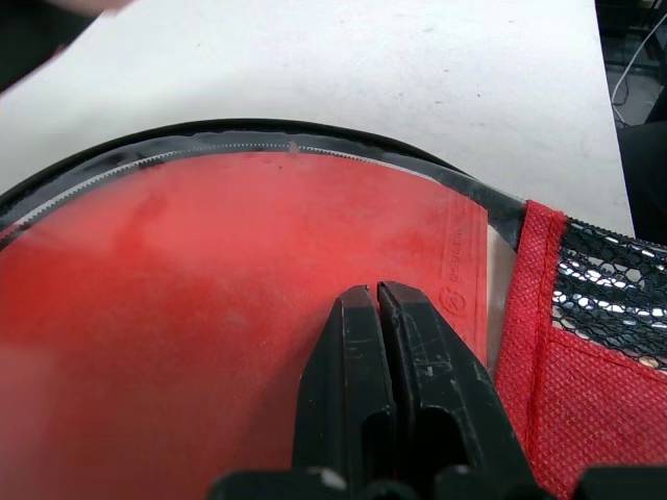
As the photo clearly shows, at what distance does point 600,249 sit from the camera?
11.8 cm

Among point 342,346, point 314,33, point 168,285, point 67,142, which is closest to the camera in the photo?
point 342,346

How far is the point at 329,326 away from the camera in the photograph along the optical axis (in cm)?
8.4

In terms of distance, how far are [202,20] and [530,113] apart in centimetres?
23.3

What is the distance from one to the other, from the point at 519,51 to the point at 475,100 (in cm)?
6.9

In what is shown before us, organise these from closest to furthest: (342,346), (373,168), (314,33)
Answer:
(342,346) < (373,168) < (314,33)

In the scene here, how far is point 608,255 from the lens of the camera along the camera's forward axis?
11.7 cm

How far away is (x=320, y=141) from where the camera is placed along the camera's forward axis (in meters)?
0.158

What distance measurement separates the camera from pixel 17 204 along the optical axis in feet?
0.444

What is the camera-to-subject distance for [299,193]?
139 mm

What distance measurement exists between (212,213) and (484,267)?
86mm

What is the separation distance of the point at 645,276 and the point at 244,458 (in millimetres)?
114

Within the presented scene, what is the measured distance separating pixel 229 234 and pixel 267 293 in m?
0.026

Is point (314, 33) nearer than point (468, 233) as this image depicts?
No

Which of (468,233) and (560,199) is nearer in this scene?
(468,233)

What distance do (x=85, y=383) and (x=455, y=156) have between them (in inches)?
6.38

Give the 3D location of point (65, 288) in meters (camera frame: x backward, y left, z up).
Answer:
(-0.115, 0.076, -0.010)

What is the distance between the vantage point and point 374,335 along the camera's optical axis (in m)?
0.074

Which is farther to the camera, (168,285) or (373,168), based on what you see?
(373,168)

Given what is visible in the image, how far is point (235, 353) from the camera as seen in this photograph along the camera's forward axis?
102 millimetres

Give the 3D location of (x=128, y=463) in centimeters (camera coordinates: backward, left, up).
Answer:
(-8.6, 4.4, -4.5)

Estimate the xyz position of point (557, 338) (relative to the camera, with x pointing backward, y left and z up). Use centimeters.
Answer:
(-10.3, -5.7, -2.2)

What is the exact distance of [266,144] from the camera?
15.6 centimetres
